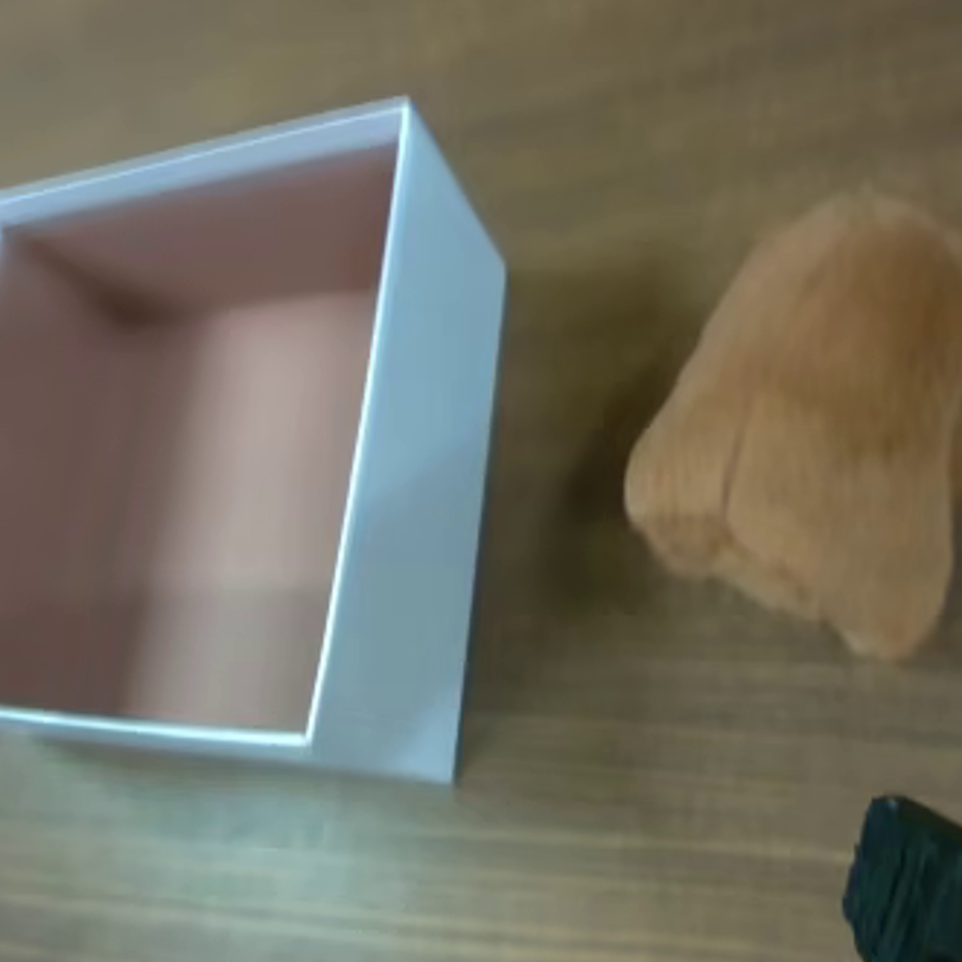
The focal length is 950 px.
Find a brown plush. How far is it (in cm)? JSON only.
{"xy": [820, 438], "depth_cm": 21.1}
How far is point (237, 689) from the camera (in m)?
0.341
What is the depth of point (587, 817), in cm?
27.7
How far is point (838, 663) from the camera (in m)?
0.264
